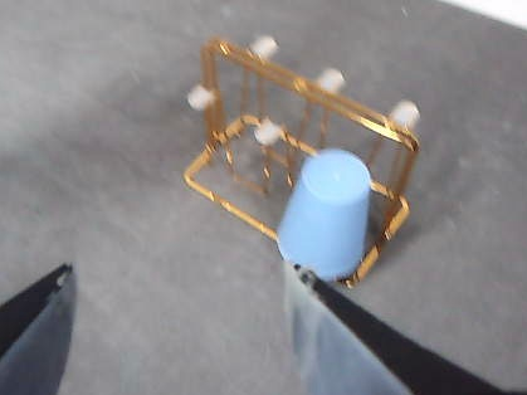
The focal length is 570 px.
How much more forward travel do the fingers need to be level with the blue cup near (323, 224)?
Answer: 0.315 m.
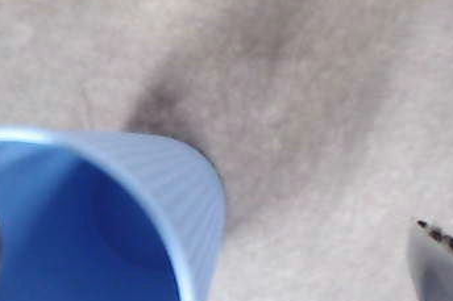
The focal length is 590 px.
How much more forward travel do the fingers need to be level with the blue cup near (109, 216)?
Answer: 0.092 m.
